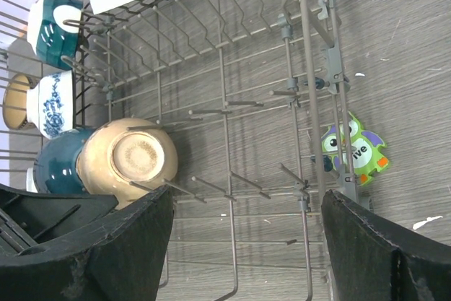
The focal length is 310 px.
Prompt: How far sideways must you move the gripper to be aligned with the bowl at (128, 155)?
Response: 13 cm to the left

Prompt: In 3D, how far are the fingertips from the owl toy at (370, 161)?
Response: 19 cm

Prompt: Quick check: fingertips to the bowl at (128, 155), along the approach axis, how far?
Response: 14 cm

